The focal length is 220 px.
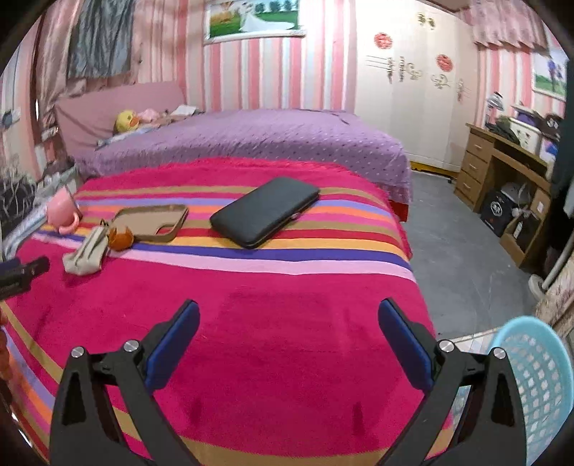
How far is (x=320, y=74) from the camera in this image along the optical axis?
86.34 inches

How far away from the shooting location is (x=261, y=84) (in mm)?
2329

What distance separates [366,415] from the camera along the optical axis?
0.339 ft

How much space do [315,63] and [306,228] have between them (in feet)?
9.27

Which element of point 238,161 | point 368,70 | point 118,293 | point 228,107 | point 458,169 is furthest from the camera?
point 228,107

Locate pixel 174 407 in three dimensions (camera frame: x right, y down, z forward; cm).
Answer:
(-7.9, 11.9, 10.3)

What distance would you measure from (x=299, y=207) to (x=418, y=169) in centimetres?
248.7

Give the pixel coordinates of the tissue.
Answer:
[85, 253]

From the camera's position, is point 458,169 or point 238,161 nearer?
point 238,161

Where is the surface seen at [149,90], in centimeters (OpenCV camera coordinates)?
(-157.0, -163.7, 173.2)

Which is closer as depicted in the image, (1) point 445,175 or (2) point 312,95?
(1) point 445,175

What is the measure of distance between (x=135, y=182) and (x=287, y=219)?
35.2 centimetres

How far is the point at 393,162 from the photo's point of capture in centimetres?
86.9

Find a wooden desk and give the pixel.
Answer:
(509, 172)

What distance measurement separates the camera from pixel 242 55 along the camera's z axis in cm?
207.7

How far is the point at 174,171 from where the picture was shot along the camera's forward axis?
1.270ft

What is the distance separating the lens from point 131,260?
21.9 centimetres

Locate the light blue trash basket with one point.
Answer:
(534,384)

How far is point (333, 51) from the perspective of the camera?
198.3 centimetres

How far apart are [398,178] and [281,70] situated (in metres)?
2.30
